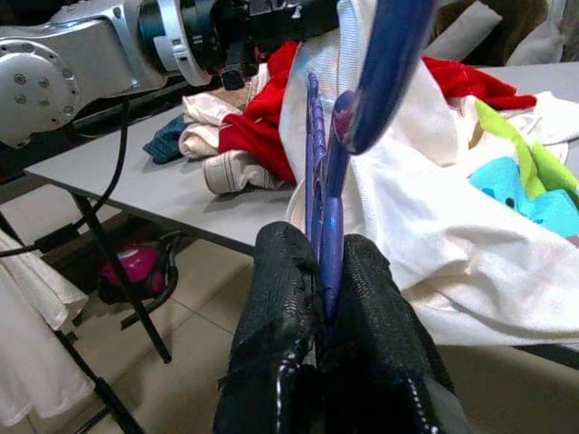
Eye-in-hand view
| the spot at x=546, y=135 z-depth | 42.0 centimetres |
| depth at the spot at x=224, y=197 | 47.9 centimetres |
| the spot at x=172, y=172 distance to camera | 60.9 centimetres |
